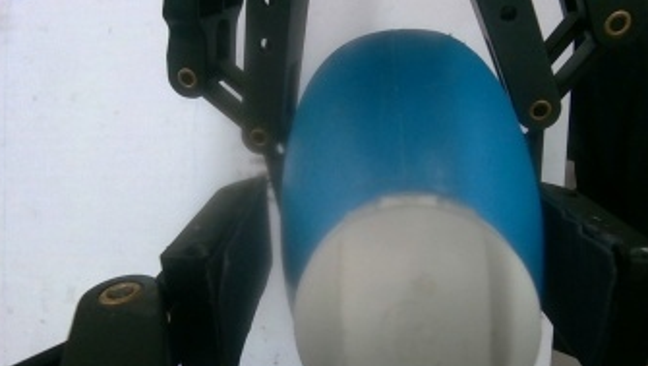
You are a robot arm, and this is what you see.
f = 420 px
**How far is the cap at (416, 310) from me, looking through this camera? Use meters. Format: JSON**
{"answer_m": 0.069}

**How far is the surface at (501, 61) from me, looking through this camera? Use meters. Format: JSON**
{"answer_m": 0.093}

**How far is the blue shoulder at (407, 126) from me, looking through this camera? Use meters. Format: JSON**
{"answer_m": 0.071}

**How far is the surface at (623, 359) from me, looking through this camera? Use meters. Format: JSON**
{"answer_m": 0.068}

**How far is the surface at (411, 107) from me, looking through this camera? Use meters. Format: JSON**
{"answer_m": 0.074}

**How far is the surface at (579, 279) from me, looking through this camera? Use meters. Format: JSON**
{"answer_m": 0.075}

